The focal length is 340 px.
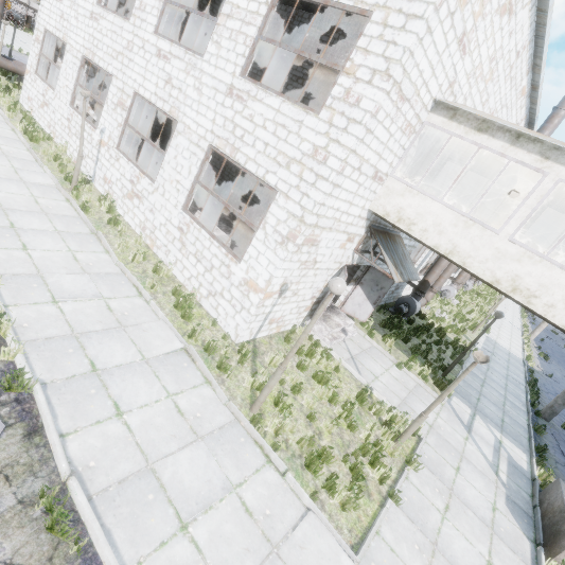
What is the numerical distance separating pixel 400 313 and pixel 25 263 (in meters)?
15.9

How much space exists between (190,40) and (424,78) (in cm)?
1944

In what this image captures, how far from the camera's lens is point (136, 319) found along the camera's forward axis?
775 centimetres

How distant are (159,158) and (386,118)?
645 inches

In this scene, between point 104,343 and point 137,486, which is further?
point 104,343

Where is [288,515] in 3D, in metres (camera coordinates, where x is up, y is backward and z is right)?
(-3.85, -5.75, 0.09)

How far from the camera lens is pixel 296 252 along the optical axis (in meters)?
8.21

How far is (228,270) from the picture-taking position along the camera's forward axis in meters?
9.05

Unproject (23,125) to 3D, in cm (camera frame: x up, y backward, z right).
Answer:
(663, -1365, -1093)

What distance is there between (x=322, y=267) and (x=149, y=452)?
640cm

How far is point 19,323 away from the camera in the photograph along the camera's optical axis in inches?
238

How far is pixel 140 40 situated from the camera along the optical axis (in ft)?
35.9

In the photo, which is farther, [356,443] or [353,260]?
[353,260]

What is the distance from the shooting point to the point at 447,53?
7.41 metres

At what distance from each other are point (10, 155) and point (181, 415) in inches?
455

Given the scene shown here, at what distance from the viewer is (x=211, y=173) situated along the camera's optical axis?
872 inches

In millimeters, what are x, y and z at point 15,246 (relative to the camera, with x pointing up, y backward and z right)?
(849, -7684, -6289)

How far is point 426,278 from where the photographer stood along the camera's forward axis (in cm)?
1821

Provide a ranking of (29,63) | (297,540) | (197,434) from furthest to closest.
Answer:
(29,63), (197,434), (297,540)

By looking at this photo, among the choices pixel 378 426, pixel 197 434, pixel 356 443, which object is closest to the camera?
pixel 197 434

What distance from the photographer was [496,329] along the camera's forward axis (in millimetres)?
30139

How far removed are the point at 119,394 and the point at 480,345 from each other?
22662 millimetres

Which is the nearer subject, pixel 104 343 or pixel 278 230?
pixel 104 343
